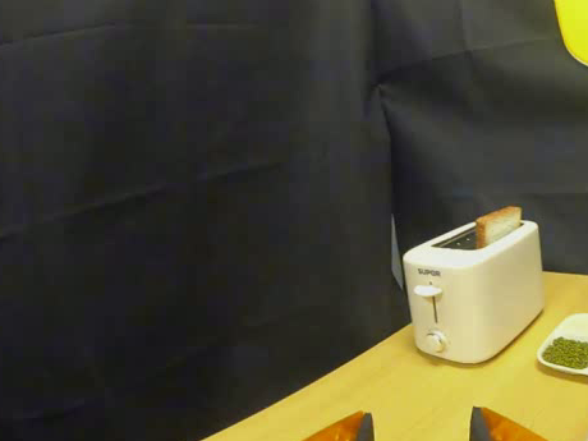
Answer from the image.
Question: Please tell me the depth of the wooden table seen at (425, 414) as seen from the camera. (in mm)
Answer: 387 mm.

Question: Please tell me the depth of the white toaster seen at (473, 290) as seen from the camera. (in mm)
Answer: 437 mm.

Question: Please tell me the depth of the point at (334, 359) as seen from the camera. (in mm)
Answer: 901 mm.

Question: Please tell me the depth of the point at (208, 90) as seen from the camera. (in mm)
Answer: 765 mm.

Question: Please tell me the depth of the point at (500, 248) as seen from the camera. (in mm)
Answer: 460 mm.

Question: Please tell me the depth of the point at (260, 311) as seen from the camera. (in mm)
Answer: 827 mm.

